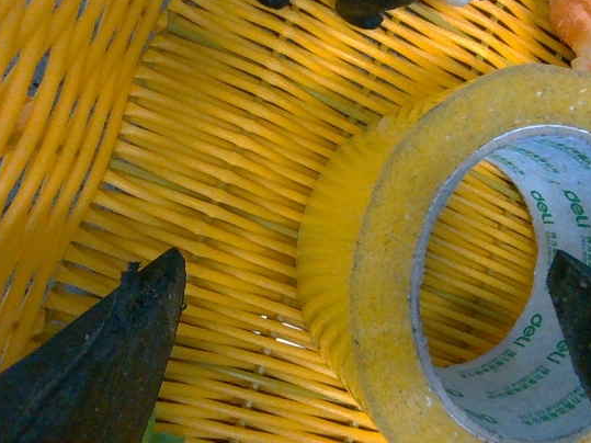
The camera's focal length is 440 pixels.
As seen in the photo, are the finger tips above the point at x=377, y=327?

Yep.

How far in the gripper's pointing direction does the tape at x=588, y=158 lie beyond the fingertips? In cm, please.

2.8 centimetres.

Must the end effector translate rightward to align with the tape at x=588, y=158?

Yep.

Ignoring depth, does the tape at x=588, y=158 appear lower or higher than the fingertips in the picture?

Higher.

